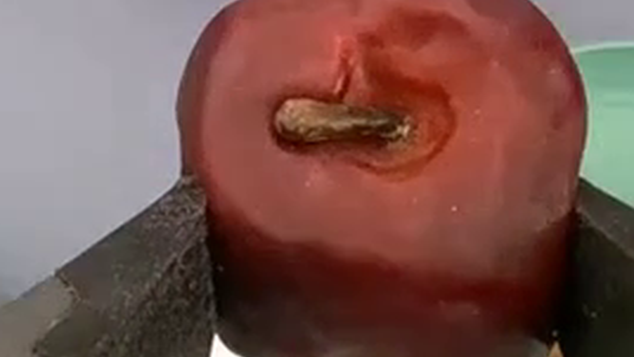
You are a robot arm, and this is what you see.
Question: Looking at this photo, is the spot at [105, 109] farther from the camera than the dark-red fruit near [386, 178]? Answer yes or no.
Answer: yes

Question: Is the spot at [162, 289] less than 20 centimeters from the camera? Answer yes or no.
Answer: yes

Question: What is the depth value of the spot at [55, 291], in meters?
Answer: approximately 0.072 meters

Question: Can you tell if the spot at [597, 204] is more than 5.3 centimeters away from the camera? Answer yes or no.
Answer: yes

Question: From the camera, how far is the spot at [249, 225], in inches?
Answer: approximately 3.9 inches

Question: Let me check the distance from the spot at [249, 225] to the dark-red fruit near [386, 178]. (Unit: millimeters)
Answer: approximately 19 millimeters

